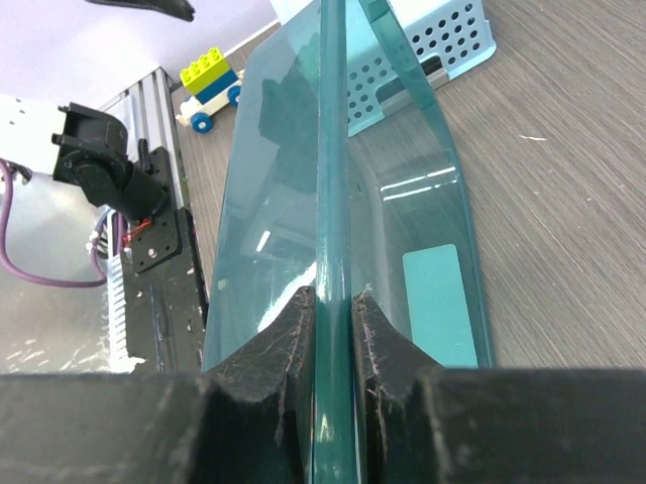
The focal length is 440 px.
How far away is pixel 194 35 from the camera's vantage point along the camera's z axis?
0.75 m

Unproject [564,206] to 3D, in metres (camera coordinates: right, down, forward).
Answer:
(0.206, -0.031, 0.361)

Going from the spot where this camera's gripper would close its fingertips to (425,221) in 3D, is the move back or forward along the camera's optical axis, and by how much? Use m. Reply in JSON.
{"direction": "forward", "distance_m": 0.248}

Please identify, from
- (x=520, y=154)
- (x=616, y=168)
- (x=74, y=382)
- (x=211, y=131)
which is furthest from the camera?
(x=211, y=131)

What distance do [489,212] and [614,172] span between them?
0.349 feet

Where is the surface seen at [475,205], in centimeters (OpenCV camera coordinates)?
(14.2, -3.4, 39.9)

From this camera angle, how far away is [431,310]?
362 millimetres

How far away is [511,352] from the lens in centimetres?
32.9

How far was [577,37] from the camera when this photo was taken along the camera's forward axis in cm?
43.2

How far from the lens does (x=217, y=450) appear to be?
0.04 metres

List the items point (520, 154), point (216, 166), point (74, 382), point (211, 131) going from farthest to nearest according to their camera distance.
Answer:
point (211, 131) → point (216, 166) → point (520, 154) → point (74, 382)

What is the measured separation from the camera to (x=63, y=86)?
0.75 metres

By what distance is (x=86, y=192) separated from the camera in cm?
50.3

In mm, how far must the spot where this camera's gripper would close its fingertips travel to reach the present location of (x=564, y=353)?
248

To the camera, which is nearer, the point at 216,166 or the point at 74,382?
the point at 74,382

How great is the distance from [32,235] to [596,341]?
768 millimetres

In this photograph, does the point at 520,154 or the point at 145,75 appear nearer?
the point at 520,154

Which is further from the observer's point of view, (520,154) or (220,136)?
(220,136)

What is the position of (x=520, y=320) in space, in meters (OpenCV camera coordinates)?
(0.157, 0.062, 0.337)

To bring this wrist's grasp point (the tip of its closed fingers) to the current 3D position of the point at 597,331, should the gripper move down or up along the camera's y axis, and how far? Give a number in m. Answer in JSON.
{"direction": "down", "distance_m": 0.046}

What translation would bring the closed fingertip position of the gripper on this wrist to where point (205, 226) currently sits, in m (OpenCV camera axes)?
(-0.147, -0.039, 0.393)

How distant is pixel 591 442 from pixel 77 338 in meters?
0.62

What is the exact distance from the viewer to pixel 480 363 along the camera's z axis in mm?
329

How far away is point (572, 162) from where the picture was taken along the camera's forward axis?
0.38 meters

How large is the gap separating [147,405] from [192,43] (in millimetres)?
833

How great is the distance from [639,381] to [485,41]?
0.51 metres

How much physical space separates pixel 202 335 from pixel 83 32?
1.778ft
